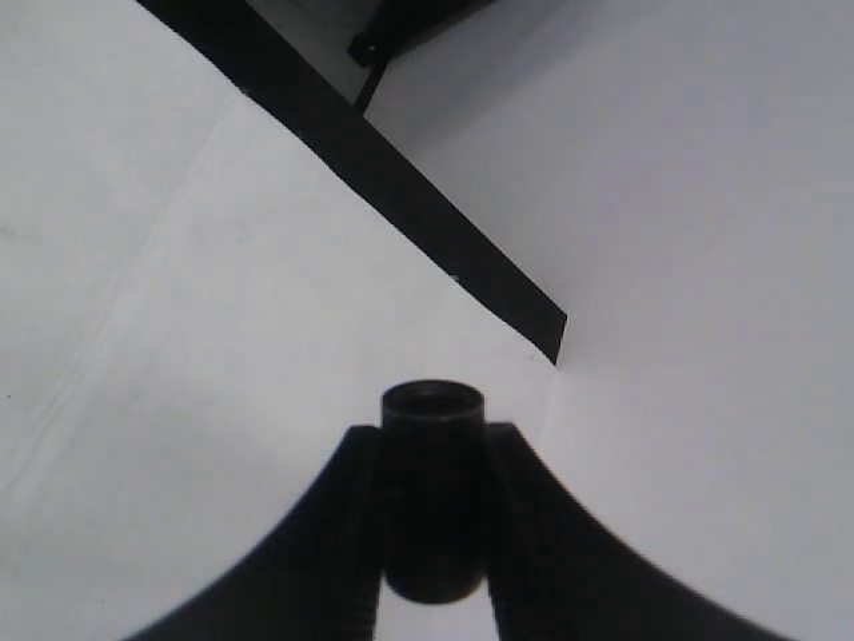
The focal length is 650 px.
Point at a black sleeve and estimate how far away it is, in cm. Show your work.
Position in the image: (431, 508)
Edges: (437, 381), (441, 604)
Size in pixels = √((441 − 437)² + (604 − 381)²) = 223 px
Real size ≈ 3.8 cm
Distance = focal length × real size / size in pixels = 650 × 3.8 / 223 = 11.1 cm
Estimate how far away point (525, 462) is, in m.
0.100
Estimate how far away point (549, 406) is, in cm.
62.2
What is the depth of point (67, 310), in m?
0.344
